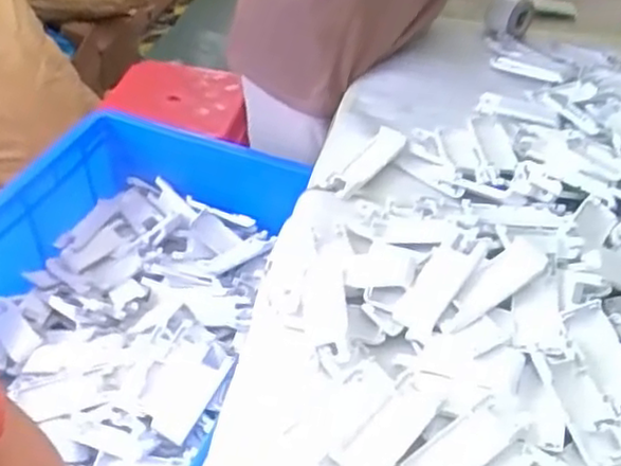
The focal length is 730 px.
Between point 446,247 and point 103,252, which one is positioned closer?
point 446,247

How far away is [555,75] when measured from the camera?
1.040 meters

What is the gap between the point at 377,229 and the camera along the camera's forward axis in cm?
74.3

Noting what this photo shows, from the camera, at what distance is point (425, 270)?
679 millimetres

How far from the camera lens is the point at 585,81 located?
1027 millimetres

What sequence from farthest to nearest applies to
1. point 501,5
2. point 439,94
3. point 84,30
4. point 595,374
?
point 84,30 > point 501,5 > point 439,94 > point 595,374

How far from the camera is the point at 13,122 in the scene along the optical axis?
1648 mm

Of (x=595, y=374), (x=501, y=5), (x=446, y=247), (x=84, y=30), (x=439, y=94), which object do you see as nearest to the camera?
(x=595, y=374)

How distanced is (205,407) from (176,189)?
40.0 centimetres

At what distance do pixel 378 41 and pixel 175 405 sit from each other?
1.931 ft

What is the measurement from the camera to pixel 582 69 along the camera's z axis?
3.439ft

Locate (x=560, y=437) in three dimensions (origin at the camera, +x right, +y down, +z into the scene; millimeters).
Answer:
(193, 158, 568)

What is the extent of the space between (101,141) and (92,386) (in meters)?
0.373

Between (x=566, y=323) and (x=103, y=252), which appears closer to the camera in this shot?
(x=566, y=323)

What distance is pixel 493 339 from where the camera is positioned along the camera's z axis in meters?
0.622

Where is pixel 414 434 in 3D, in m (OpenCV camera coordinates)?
(0.080, 0.156, 0.566)

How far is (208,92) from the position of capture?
1.487 metres

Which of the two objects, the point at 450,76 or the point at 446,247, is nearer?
the point at 446,247

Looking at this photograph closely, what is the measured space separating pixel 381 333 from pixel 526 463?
166 millimetres

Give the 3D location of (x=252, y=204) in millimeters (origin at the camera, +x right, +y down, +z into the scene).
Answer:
(-81, -39, 1018)

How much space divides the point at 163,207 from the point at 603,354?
2.068ft

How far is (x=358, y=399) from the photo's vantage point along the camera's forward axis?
58.8cm

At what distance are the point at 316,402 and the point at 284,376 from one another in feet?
0.154
